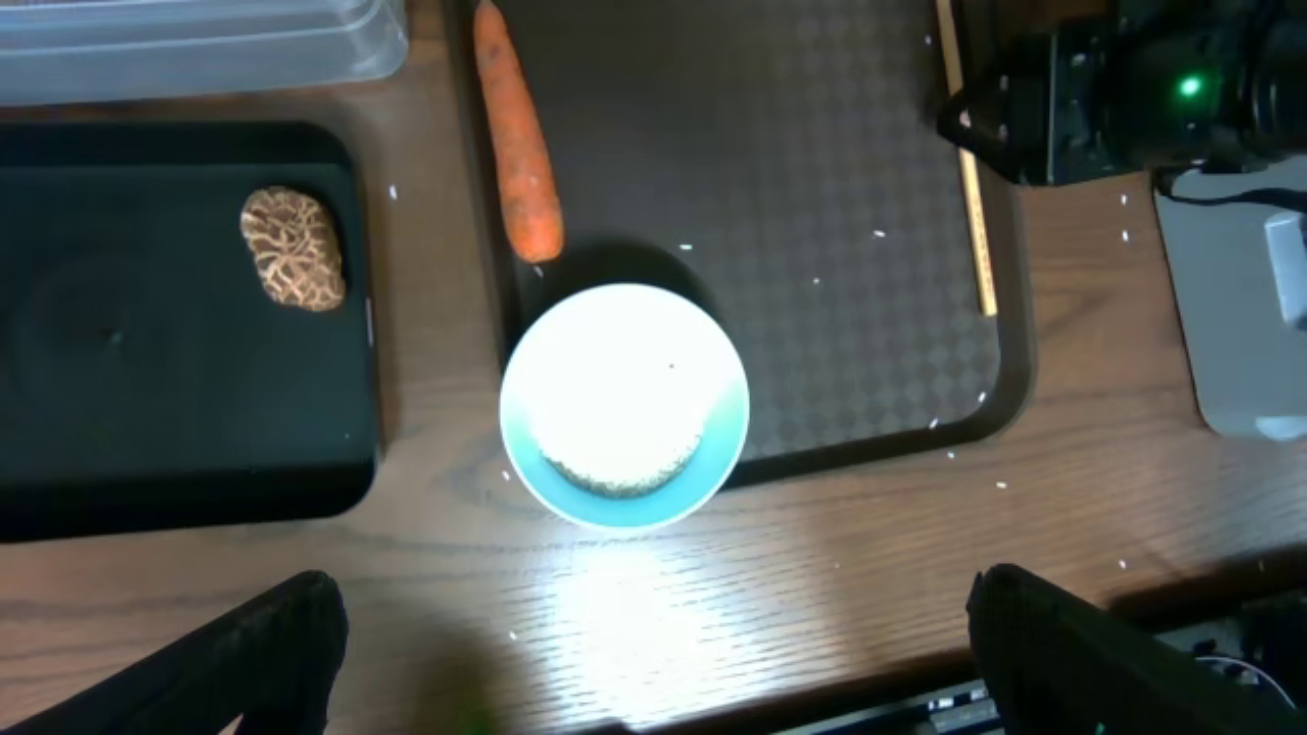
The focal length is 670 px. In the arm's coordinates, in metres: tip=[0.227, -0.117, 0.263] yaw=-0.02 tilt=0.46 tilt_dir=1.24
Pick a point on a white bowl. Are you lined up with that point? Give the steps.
White bowl: at (623, 405)
Where the gripper would land: (583, 420)
Gap right in the image ≈ 0.022 m
Gap up in the image ≈ 0.008 m
Image right, in the arm's axes = (cos(yaw), sin(yaw)) = (cos(-0.02), sin(-0.02)) = (1.000, -0.020)
Image up, in the arm's axes = (-sin(yaw), cos(yaw)) = (0.020, 1.000)
Move = gap right × image right + gap up × image up = 0.022 × (1.000, -0.020) + 0.008 × (0.020, 1.000) = (0.022, 0.008) m
New position = tip + move = (0.227, -0.117) + (0.022, 0.008) = (0.249, -0.109) m
Distance to move = √(0.022² + 0.008²) = 0.023 m
Lined up (within 0.02 m)? 0.023 ≥ 0.02, so no
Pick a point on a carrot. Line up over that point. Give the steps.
Carrot: at (519, 143)
Where the gripper would land: (583, 420)
Gap right in the image ≈ -0.033 m
Gap up in the image ≈ 0.140 m
Image right, in the arm's axes = (cos(yaw), sin(yaw)) = (cos(-0.02), sin(-0.02)) = (1.000, -0.020)
Image up, in the arm's axes = (-sin(yaw), cos(yaw)) = (0.020, 1.000)
Move = gap right × image right + gap up × image up = -0.033 × (1.000, -0.020) + 0.140 × (0.020, 1.000) = (-0.030, 0.141) m
New position = tip + move = (0.227, -0.117) + (-0.030, 0.141) = (0.197, 0.024) m
Distance to move = √((-0.030)² + 0.141²) = 0.144 m
Lined up to begin with (within 0.02 m)? 0.144 ≥ 0.02, so no
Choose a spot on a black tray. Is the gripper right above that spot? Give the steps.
Black tray: at (121, 407)
Where the gripper would land: (583, 420)
Gap right in the image ≈ -0.233 m
Gap up in the image ≈ 0.007 m
Image right, in the arm's axes = (cos(yaw), sin(yaw)) = (cos(-0.02), sin(-0.02)) = (1.000, -0.020)
Image up, in the arm's axes = (-sin(yaw), cos(yaw)) = (0.020, 1.000)
Move = gap right × image right + gap up × image up = -0.233 × (1.000, -0.020) + 0.007 × (0.020, 1.000) = (-0.233, 0.012) m
New position = tip + move = (0.227, -0.117) + (-0.233, 0.012) = (-0.006, -0.105) m
Distance to move = √((-0.233)² + 0.012²) = 0.233 m
Lined up (within 0.02 m)? 0.233 ≥ 0.02, so no
